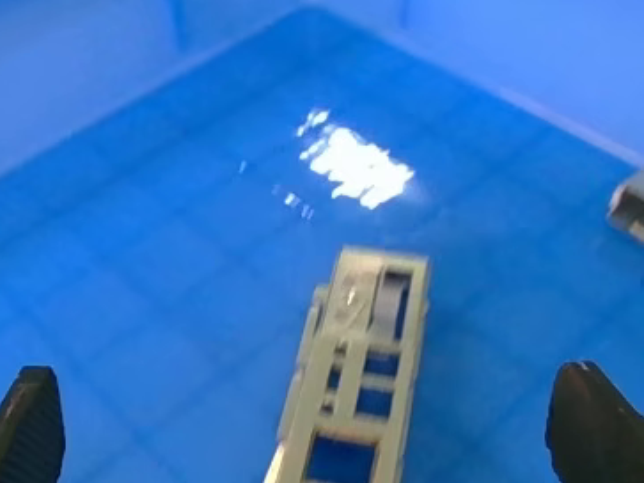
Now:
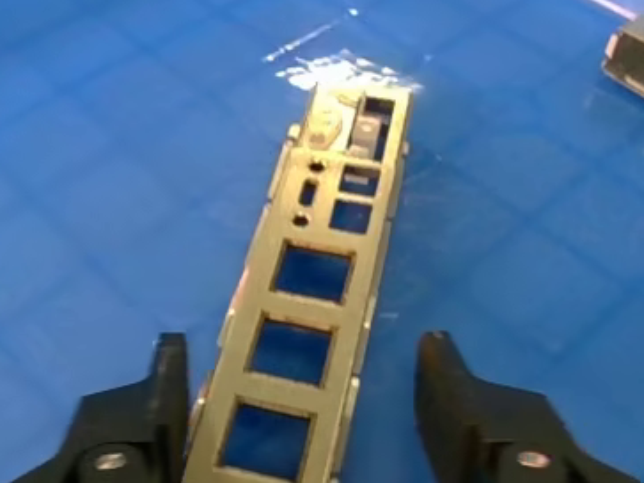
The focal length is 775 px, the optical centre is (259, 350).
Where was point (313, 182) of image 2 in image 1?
[338, 366]
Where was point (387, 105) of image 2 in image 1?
[405, 276]
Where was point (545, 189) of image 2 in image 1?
[560, 343]
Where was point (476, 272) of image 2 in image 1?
[497, 433]
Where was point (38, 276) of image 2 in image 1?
[87, 448]
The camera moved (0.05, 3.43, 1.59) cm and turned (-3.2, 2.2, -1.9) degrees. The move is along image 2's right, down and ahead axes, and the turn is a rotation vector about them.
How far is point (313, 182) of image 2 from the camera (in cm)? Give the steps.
Same point in image 1: (338, 366)
Lens distortion: small
With the camera's turn undone = (338, 366) rotated by (3.2, -2.2, 1.9) degrees = (308, 325)
Parallax in y = 325 − 182 = 143 px
Pixels from centre = 325 − 350 = -25 px
Depth = (focal length × move down − pixels from centre × move ahead) / parallax = (775 × 3.43 − (-25) × 1.59) / 143 = (2658.25 − (-39.75)) / 143 = 2698 / 143 = 18.9 cm
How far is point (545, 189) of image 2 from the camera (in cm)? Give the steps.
Same point in image 1: (560, 343)
Lens distortion: small
With the camera's turn undone = (560, 343) rotated by (3.2, -2.2, 1.9) degrees = (527, 309)
Parallax in y = 309 − 189 = 120 px
Pixels from centre = 309 − 350 = -41 px
Depth = (focal length × move down − pixels from centre × move ahead) / parallax = (775 × 3.43 − (-41) × 1.59) / 120 = (2658.25 − (-65.19)) / 120 = 2723.44 / 120 = 22.7 cm
